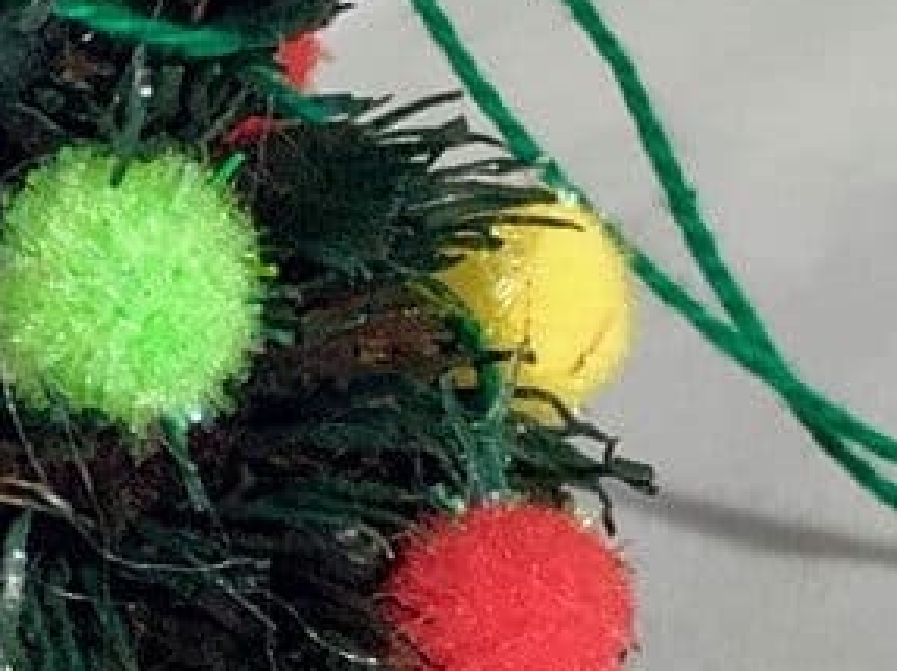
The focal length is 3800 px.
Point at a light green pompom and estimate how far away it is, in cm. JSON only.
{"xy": [123, 286], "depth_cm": 13.6}
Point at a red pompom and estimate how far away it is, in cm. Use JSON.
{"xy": [509, 628], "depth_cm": 14.6}
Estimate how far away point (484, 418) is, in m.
0.15
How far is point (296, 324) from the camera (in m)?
0.15
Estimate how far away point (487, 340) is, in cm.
15.5
